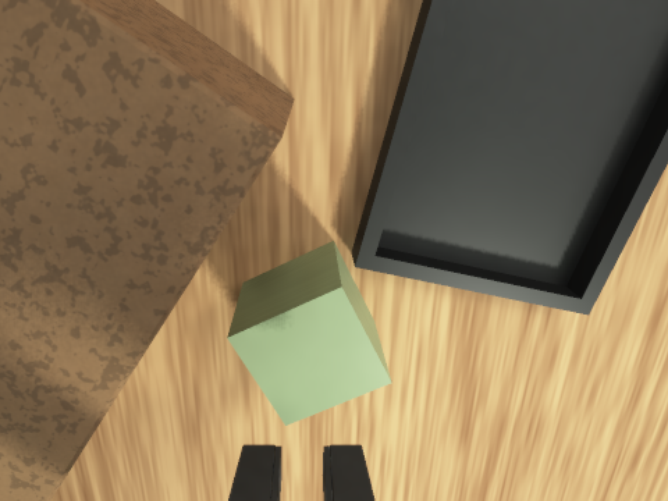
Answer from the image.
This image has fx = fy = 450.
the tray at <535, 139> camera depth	157 mm
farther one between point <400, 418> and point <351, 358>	point <400, 418>
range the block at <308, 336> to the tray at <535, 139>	102 mm
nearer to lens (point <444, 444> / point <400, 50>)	point <400, 50>
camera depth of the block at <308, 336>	138 mm
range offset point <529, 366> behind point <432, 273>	35 mm
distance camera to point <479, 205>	164 mm
